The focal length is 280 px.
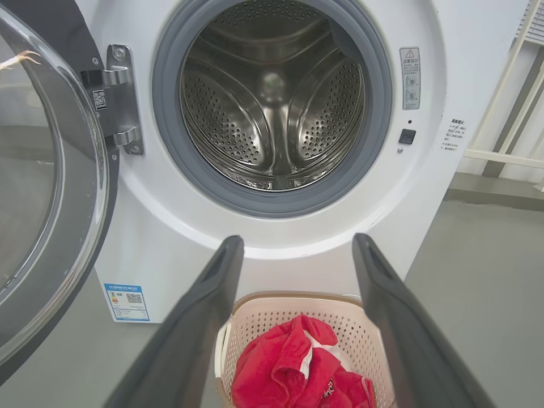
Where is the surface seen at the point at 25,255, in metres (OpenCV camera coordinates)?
(-0.229, 0.048, 0.269)

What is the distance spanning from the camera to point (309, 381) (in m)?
0.397

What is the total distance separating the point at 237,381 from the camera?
1.332 ft

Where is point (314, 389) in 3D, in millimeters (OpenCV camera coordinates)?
(61, 266, 391)

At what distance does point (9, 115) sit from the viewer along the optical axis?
21.5 centimetres

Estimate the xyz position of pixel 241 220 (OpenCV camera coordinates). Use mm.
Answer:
(-49, 28, 464)

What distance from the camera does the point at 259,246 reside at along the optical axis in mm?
490

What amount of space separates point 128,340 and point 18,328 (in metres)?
0.379

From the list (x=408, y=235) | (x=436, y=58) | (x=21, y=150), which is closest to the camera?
(x=21, y=150)

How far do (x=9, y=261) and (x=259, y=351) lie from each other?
31.5cm

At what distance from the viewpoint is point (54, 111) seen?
0.796 ft

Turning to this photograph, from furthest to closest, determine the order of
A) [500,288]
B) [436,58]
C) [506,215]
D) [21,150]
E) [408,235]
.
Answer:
[506,215], [500,288], [408,235], [436,58], [21,150]

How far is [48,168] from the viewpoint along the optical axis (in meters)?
0.261

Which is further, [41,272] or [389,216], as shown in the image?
[389,216]

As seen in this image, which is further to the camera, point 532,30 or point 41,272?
point 532,30

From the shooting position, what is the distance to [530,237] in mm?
1010

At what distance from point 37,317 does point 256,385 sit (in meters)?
0.290

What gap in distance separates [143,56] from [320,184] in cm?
30.3

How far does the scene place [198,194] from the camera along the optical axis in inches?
17.23

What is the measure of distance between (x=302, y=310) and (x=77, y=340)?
0.432 m

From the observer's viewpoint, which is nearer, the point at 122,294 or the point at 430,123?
the point at 430,123

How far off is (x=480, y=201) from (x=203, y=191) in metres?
1.404

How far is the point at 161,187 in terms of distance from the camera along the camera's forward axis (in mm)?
429
